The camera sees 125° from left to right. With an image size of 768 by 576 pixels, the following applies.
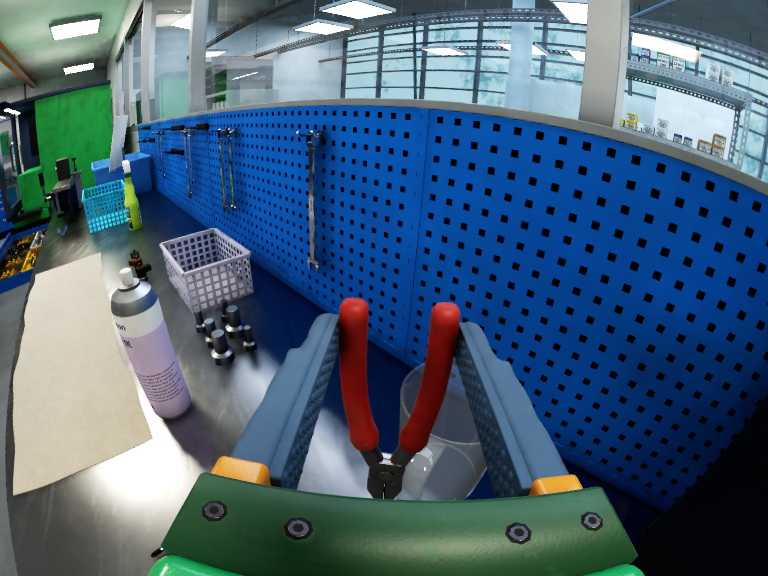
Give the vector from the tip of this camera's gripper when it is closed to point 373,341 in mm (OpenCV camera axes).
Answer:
(-26, 74, 465)

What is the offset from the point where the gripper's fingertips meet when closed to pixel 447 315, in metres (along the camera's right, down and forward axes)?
(0.021, -0.010, -0.017)

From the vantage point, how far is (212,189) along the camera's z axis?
1007mm

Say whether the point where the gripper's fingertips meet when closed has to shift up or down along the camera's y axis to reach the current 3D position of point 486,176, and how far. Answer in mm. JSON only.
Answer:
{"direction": "up", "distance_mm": 150}

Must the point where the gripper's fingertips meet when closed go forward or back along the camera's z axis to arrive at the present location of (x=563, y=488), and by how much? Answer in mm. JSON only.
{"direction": "back", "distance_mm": 102}

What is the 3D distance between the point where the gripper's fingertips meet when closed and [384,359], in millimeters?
441

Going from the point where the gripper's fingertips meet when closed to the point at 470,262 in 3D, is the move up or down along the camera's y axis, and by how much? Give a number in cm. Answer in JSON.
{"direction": "up", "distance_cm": 5.4}

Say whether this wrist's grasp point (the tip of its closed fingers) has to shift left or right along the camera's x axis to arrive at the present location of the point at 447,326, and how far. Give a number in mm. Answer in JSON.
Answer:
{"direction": "right", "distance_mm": 21}

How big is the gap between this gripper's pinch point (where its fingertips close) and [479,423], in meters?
0.067

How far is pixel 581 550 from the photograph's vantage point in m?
0.041

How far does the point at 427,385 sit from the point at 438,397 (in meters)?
0.010

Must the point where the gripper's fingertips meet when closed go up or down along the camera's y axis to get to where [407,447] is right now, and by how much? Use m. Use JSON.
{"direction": "down", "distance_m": 0.071}

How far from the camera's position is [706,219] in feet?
0.731

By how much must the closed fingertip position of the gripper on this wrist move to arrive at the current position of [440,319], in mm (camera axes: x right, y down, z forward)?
(18, -8, -16)

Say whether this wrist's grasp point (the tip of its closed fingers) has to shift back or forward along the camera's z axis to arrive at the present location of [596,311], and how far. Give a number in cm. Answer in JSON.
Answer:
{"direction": "forward", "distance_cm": 16.7}

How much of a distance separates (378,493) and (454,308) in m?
0.162

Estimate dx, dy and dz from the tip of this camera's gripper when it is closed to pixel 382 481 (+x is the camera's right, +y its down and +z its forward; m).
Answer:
(-0.008, 0.110, 0.050)

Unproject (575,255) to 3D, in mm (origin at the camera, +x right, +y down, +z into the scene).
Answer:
(203, -34, 335)

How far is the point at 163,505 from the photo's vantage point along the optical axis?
0.310 meters
